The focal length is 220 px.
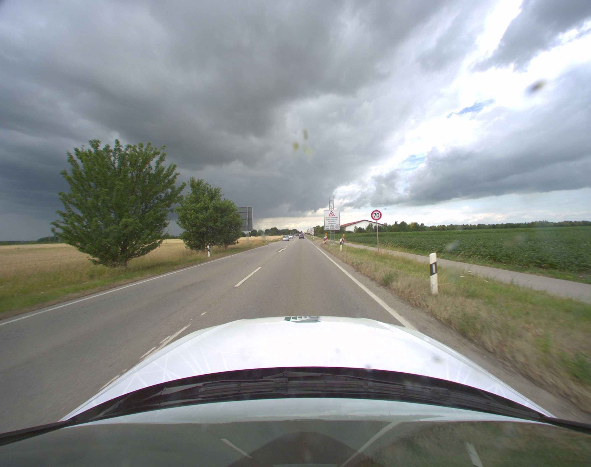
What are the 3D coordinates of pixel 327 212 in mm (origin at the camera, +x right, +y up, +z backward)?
(3543, 2452, -27927)

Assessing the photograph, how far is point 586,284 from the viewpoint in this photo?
646 cm

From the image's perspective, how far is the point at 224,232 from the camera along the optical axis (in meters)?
22.3

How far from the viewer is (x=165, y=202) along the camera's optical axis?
11.7m

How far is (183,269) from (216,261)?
2.86m

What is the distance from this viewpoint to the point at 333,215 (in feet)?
91.5

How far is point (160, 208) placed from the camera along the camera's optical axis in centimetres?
1223

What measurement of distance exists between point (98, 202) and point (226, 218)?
36.4ft

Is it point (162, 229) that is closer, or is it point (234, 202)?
point (162, 229)

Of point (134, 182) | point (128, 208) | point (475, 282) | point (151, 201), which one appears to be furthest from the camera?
point (151, 201)

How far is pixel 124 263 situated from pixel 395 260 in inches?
519

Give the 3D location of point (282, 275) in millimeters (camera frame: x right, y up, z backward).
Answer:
(-640, -1578, -8144)

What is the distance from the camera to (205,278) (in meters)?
7.92

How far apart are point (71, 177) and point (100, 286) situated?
6352mm

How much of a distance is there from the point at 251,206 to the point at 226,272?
78.8ft

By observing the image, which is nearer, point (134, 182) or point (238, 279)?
point (238, 279)

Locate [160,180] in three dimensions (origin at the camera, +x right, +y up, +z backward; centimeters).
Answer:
(-764, 280, -1212)

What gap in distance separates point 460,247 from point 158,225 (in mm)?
18024

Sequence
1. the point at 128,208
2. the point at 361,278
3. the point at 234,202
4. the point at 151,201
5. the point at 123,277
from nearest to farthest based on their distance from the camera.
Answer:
1. the point at 361,278
2. the point at 123,277
3. the point at 128,208
4. the point at 151,201
5. the point at 234,202

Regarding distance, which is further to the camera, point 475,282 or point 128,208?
point 128,208

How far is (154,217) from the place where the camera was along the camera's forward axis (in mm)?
11203

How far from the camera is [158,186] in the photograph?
36.7 feet

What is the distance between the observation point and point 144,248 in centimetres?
1066
